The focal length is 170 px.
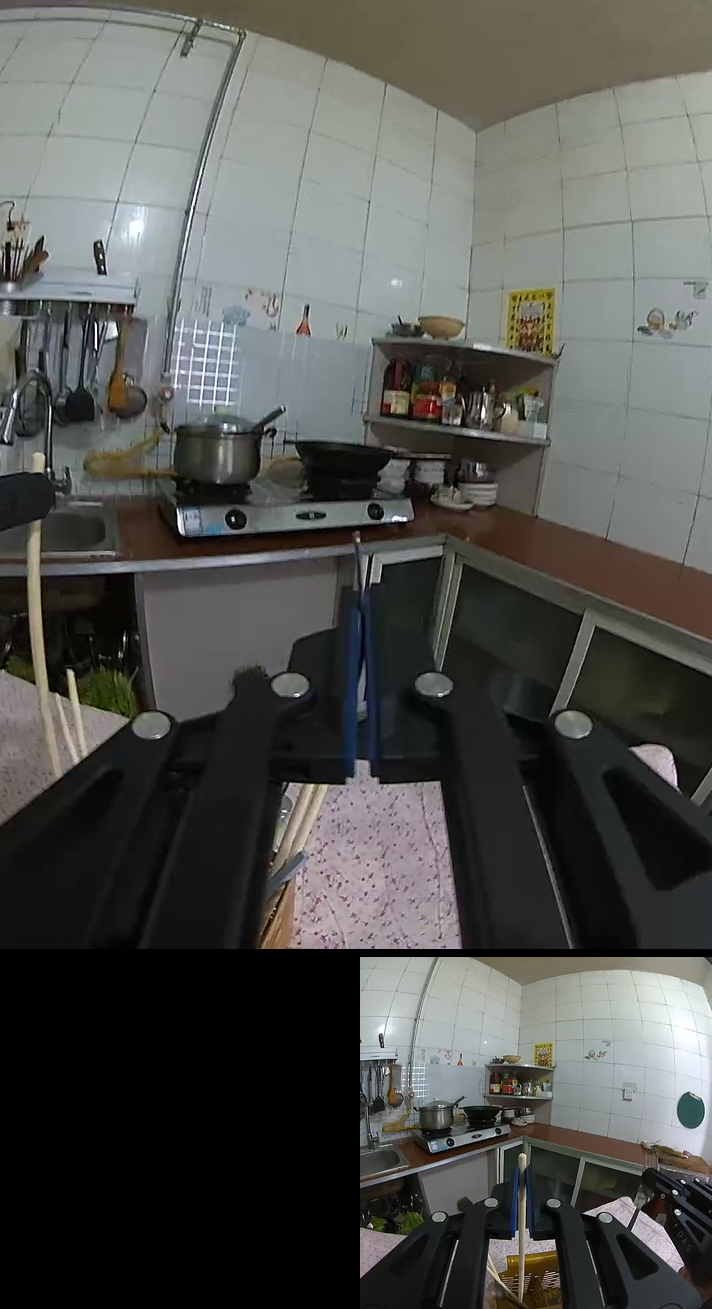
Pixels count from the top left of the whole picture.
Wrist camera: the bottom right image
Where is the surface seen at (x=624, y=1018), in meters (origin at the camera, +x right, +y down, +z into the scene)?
(0.953, -1.161, 1.249)

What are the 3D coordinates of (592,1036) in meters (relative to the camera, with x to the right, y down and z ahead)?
(0.619, -1.017, 1.493)

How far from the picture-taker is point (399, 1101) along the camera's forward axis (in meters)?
0.93

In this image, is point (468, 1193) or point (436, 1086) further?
point (436, 1086)

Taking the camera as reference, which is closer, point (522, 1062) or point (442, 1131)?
point (442, 1131)

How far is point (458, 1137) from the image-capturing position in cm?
97.6

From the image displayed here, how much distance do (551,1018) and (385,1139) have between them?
2.12 metres

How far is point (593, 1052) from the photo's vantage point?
153.1 cm

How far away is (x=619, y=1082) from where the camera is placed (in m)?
1.46

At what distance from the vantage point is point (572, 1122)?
1.81 m

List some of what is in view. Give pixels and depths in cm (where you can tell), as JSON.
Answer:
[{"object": "yellow holder", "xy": [542, 1263], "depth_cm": 20.5}, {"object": "fork", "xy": [640, 1201]}]

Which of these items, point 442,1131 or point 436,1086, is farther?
point 436,1086

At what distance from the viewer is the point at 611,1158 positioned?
1066mm

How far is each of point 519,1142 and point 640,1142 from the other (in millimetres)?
1187

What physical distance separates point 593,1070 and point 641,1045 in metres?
0.60

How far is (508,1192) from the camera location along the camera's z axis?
0.09 m

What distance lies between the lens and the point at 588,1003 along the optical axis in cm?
139.6

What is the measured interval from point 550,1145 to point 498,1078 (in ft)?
3.03
